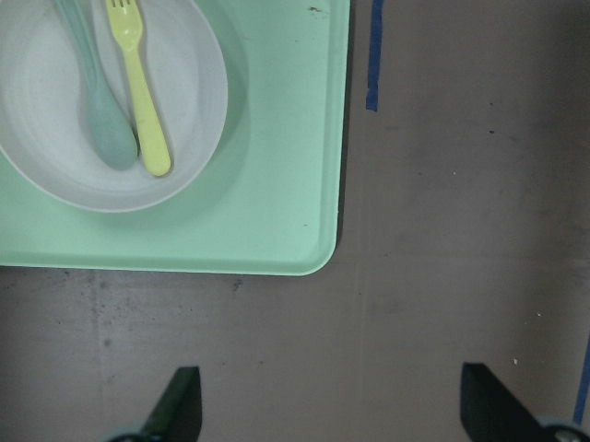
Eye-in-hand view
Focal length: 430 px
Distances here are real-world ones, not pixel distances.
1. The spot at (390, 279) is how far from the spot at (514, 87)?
202 mm.
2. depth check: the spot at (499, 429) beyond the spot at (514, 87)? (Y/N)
N.
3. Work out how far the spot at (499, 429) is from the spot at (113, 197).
344 mm.
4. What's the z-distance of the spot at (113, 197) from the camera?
374 mm.
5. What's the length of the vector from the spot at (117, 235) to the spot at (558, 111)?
408 mm.
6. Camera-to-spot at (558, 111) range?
377 mm.
